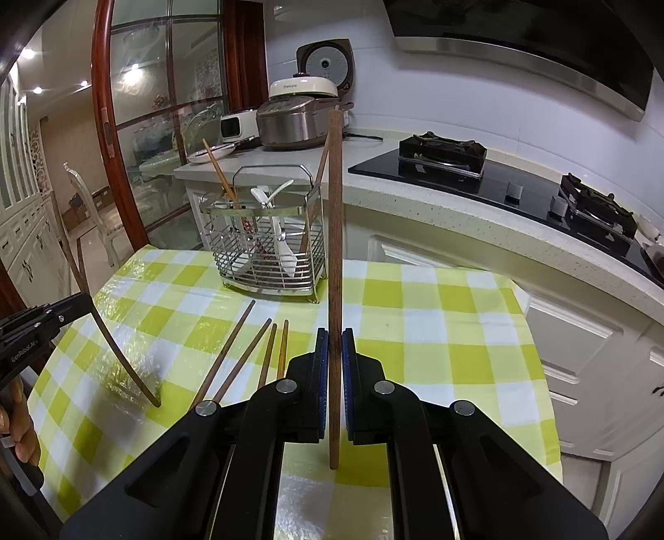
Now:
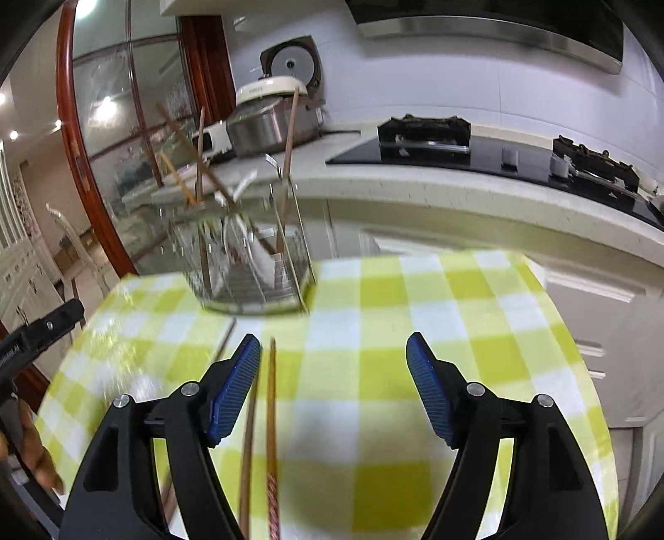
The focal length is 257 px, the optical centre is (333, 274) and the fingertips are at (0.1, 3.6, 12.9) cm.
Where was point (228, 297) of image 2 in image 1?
[252, 280]
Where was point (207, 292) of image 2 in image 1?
[231, 273]
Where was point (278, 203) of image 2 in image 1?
[308, 210]
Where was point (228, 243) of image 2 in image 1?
[256, 235]
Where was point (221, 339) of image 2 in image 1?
[240, 317]
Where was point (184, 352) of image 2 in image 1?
[202, 325]
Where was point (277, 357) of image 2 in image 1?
[288, 337]
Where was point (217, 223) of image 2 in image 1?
[251, 219]
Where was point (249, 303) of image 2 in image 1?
[269, 287]
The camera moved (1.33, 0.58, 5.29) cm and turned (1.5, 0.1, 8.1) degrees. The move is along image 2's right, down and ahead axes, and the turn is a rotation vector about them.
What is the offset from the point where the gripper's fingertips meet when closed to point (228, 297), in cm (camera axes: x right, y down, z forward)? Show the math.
Match in image 1: (252, 280)
Lens distortion: small
Without the rotation = (252, 280) rotated by (-1.5, -0.1, -8.1) degrees = (254, 298)
Disparity in x = 254 - 228 = 26 px
Pixels from centre = 254 - 333 = -79 px
Depth = (focal length × move right - pixels from centre × move ahead) / disparity = (257 × 1.33 - (-79) × 5.29) / 26 = (341.81 - (-417.91)) / 26 = 759.72 / 26 = 29.2 cm
Right of the camera ≈ -12.7 cm
Down from the camera ≈ 2.8 cm
Offset = (right, down, depth) - fingertips = (-12.7, 2.8, 29.2) - (0.1, 3.6, 12.9) = (-12.8, -0.8, 16.3) cm
Would closing now pinch that exact spot? no
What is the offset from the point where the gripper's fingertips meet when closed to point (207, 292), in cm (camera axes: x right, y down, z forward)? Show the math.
Match in image 1: (231, 273)
Lens distortion: too large to triangulate
Depth by eye ≈ 29.4 cm
Right of the camera ≈ -15.9 cm
Down from the camera ≈ 2.2 cm
Offset = (right, down, depth) - fingertips = (-15.9, 2.2, 29.4) - (0.1, 3.6, 12.9) = (-16.0, -1.4, 16.5) cm
Would closing now pinch that exact spot? no
